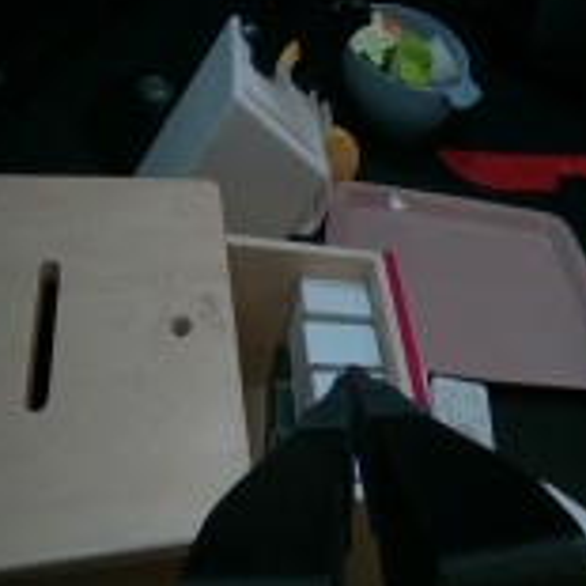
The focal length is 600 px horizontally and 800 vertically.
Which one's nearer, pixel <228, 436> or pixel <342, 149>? Pixel <228, 436>.
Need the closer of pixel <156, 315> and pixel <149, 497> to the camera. Pixel <149, 497>.
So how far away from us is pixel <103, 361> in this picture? Around 0.244 metres.
